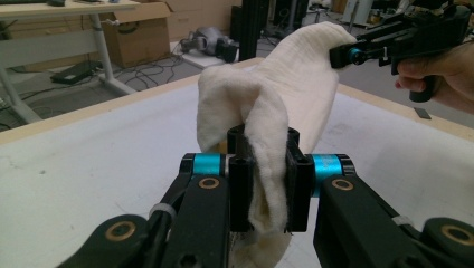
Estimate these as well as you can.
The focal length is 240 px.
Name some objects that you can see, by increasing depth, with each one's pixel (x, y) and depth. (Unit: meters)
- white desk: [62, 176], 0.285 m
- white desk: [15, 53], 1.387 m
- brown cardboard box: [32, 28], 1.871 m
- brown cardboard box: [141, 37], 2.210 m
- brown cardboard box: [181, 24], 2.855 m

